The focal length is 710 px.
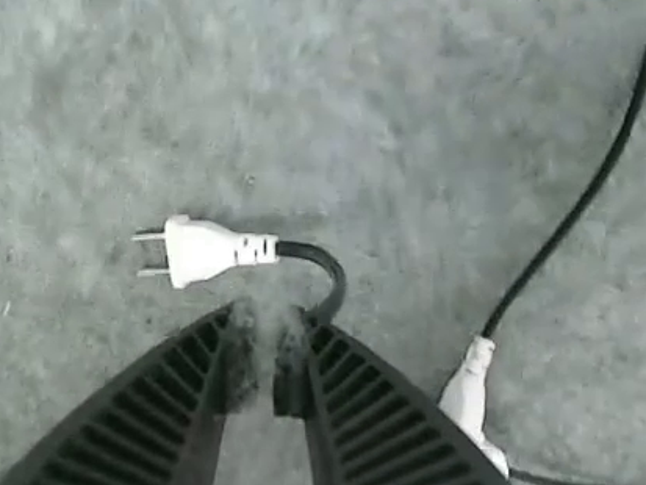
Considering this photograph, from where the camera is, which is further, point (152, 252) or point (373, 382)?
point (152, 252)

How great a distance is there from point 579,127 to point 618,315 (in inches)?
3.32

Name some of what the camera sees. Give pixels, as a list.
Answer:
- loose black cable [571,213]

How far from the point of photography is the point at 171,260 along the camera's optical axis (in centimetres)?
25.0

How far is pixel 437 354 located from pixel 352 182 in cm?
8.2

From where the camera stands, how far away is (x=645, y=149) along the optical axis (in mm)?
287

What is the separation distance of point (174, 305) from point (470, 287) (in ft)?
0.385

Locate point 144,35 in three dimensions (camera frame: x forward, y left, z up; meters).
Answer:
(0.237, 0.061, 0.070)

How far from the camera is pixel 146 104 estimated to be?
24.3cm

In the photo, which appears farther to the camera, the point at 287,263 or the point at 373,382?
the point at 287,263

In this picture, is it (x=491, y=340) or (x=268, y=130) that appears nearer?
(x=268, y=130)

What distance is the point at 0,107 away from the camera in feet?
0.766

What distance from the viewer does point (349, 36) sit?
251 millimetres

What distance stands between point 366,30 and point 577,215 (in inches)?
4.47

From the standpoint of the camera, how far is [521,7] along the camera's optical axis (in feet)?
0.854

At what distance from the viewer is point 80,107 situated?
239mm

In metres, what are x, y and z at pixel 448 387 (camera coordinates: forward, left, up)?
(0.282, -0.049, -0.056)

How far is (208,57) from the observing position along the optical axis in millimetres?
243
